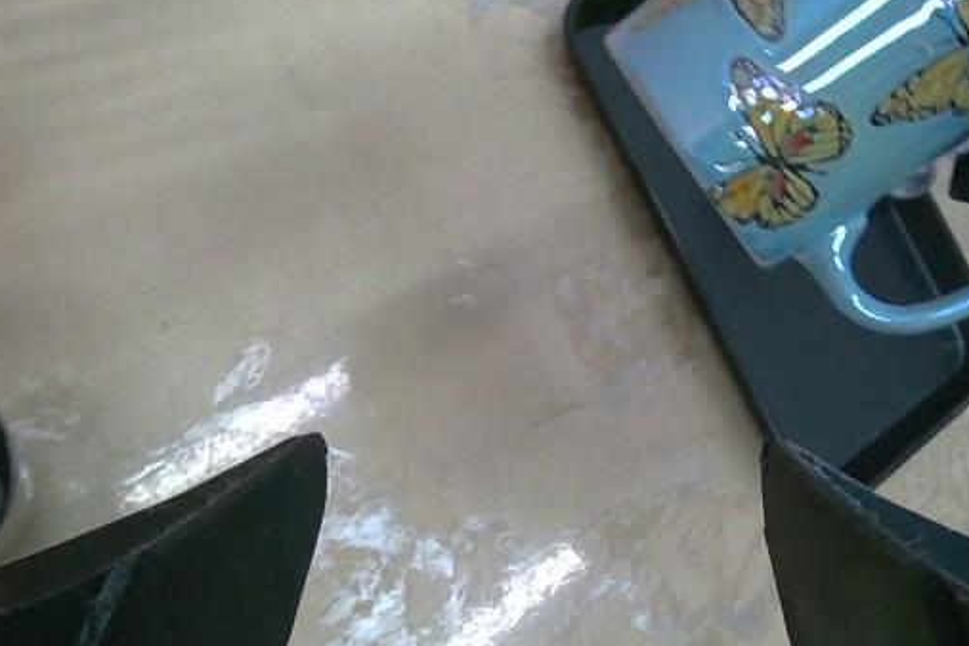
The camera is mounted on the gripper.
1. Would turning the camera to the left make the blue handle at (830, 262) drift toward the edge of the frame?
yes
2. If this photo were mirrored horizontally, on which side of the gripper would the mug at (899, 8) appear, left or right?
left
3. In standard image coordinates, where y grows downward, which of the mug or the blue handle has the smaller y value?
the mug
